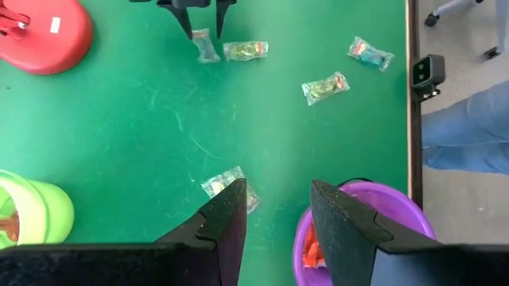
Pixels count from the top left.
In the wrist camera view, aligning the jaws with the lime-green cup takes a move of 0.278 m to the left and 0.120 m down.
Along the gripper's pointing direction, the lime-green cup lies ahead of the fingertips by 0.175 m.
